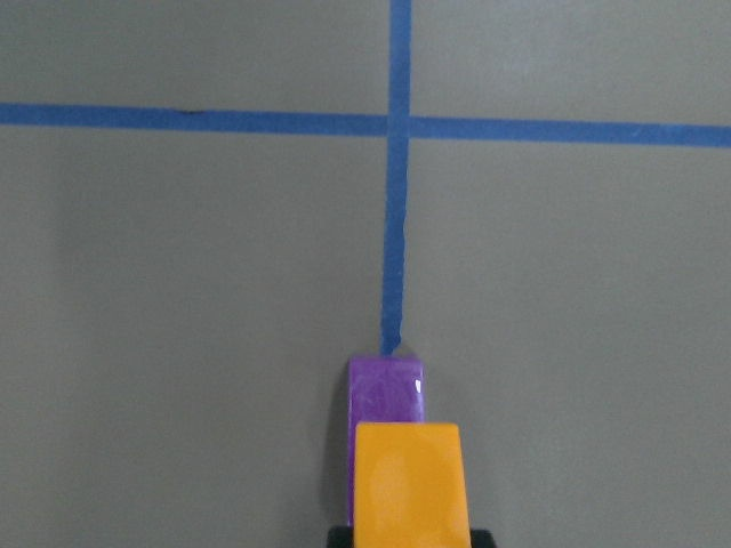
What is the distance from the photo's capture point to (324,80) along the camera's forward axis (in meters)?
0.24

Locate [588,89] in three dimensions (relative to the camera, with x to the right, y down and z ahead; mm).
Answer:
(103, -85, 244)

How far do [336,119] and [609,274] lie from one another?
0.14 metres

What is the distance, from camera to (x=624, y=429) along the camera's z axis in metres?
0.24

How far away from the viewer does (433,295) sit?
0.799ft

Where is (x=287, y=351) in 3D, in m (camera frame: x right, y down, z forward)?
(-0.037, 0.036, 0.243)

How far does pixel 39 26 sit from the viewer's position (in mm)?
242

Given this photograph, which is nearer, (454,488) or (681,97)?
(454,488)

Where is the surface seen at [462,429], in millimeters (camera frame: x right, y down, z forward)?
(44, 73, 243)

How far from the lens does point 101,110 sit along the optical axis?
0.796 feet

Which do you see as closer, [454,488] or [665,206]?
[454,488]

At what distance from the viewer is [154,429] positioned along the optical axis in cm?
24.2

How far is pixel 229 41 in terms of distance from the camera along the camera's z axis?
24.3cm

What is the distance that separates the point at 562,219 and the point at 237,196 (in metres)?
0.15

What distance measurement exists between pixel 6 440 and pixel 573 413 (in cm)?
26.1

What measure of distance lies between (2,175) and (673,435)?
1.089ft

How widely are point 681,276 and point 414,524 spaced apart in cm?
17.6

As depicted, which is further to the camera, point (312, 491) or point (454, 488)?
point (312, 491)

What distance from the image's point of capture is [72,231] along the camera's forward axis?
242 millimetres

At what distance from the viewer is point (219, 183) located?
24.3 cm

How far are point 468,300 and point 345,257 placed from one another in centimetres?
6.0
